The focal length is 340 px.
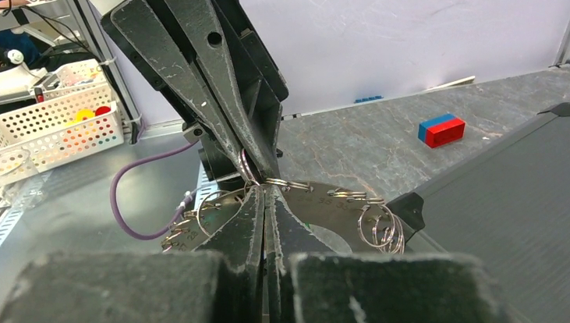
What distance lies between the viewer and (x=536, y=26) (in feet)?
2.494

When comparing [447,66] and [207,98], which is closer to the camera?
[207,98]

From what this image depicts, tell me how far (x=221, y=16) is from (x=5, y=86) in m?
1.253

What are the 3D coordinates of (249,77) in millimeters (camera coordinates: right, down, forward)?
(-22, -52, 206)

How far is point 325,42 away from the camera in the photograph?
0.731 metres

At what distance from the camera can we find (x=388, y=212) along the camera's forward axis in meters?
0.172

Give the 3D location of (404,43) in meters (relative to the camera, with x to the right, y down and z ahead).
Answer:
(0.263, -0.262, 0.751)

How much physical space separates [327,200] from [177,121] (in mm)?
695

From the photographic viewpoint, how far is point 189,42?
0.174m

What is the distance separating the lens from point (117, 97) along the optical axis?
28.49 inches

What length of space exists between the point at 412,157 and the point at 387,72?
0.945 ft

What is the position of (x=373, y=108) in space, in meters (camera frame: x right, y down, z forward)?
(0.188, -0.114, 0.723)

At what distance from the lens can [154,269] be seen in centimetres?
3.3

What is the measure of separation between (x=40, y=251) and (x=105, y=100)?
45.1 cm

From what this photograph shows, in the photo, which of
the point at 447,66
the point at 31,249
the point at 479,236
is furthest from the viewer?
the point at 447,66

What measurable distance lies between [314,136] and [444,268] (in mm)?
645

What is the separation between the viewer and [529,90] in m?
0.695

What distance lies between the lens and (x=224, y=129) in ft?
0.541

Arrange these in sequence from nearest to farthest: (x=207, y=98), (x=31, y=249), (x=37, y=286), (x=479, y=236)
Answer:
(x=37, y=286) → (x=207, y=98) → (x=479, y=236) → (x=31, y=249)

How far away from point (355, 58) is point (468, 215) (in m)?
0.507

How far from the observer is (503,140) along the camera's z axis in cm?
41.5

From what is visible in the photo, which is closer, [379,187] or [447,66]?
[379,187]
